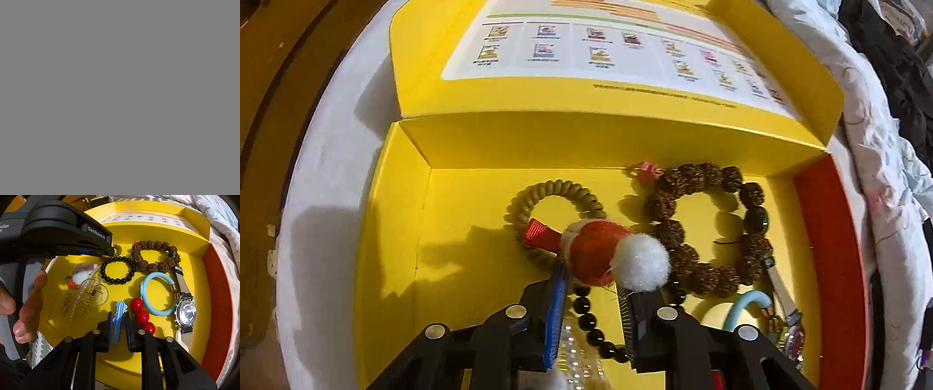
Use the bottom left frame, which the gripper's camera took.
1. Now find how far the point at 104,354 is from the watch seen at 186,313. In millimetres, please.
126 mm
2. Does the light blue hair clip seen at 119,315 lie beyond 200 mm of the camera? (Y/N)
N
3. What depth does the camera see the bunny clip seen at 81,276 at (millimetres)?
139 mm
4. How far is the watch seen at 186,313 from me, looking through this camera (millimetres)?
95 mm
5. Measured from the camera, is the point at 191,276 farther than the point at 133,360? (Y/N)
Y
6. Determine the distance from the bunny clip seen at 81,276 to the light blue hair clip seen at 119,315. In millimetres, please.
85 mm
